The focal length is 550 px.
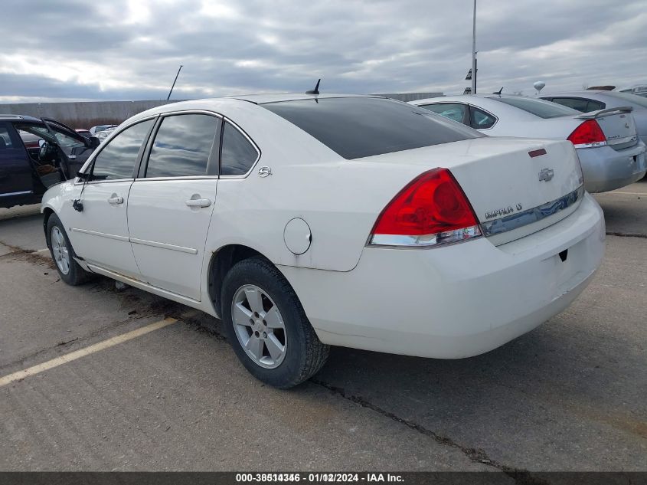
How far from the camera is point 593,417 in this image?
8.36 feet

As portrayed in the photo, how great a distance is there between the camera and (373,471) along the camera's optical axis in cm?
229

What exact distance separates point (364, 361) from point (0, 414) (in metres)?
2.05

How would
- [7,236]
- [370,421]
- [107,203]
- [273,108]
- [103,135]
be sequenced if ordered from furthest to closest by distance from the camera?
[103,135], [7,236], [107,203], [273,108], [370,421]

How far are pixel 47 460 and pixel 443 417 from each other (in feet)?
6.17

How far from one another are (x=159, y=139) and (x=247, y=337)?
158cm

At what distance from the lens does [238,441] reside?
2572mm

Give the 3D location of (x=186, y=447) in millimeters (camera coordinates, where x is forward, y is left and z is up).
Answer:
(2549, 640, -959)

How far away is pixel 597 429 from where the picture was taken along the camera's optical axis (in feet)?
8.07

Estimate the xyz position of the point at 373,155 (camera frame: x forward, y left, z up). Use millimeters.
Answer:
(2752, -251, 436)

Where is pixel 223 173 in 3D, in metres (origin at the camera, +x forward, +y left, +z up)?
(3.12, 0.57, 0.39)

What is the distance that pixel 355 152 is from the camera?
2.77 meters

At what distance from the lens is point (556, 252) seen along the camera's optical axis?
2543 millimetres

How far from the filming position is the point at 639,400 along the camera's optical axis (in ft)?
8.75

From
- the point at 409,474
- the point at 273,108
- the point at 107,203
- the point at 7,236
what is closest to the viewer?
the point at 409,474

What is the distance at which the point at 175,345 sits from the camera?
3.76 m

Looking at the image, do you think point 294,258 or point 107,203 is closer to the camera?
point 294,258

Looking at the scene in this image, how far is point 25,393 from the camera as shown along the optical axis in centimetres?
321

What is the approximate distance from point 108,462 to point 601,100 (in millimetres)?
8718

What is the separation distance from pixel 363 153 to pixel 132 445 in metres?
1.81

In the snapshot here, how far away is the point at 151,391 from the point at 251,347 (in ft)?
2.10

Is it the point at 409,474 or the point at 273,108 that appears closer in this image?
the point at 409,474

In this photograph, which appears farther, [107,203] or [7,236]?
[7,236]
